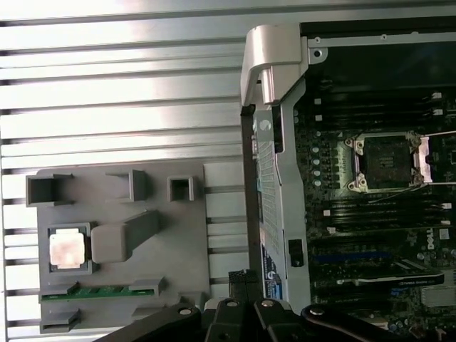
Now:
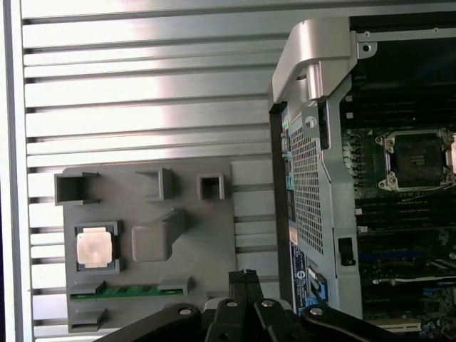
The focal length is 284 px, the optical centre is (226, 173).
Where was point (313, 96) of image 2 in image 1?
[267, 100]
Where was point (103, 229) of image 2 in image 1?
[76, 230]
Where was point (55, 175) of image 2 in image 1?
[27, 177]
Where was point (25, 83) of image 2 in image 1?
[0, 84]
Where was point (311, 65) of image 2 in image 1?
[265, 69]
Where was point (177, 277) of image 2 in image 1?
[150, 278]
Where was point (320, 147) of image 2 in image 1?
[275, 150]
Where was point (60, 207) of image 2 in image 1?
[34, 209]
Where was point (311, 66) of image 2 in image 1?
[265, 71]
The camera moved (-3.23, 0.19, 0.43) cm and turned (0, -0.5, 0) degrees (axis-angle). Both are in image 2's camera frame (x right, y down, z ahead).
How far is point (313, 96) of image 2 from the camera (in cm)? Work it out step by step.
Match in image 1: (267, 100)
Lens distortion: small
Corrected for the turn = (267, 100) rotated by (0, 0.5, 0) degrees = (270, 100)
Shift in x = 270 - 313 = -43 px
Pixels from centre = 270 - 226 = 44 px
Depth = (focal length × move right - pixels from centre × move ahead) / shift = (284 × (-3.23) - 44 × 0.43) / (-43) = (-917.32 - 18.92) / (-43) = -936.24 / (-43) = 21.8 cm
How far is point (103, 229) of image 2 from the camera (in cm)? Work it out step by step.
Match in image 1: (76, 230)
Lens distortion: small
Corrected for the turn = (76, 230) rotated by (0, 0.5, 0) degrees = (79, 230)
Shift in x = 79 - 103 = -24 px
Pixels from centre = 79 - 226 = -147 px
Depth = (focal length × move right - pixels from centre × move ahead) / shift = (284 × (-3.23) - (-147) × 0.43) / (-24) = (-917.32 - (-63.21)) / (-24) = -854.11 / (-24) = 35.6 cm
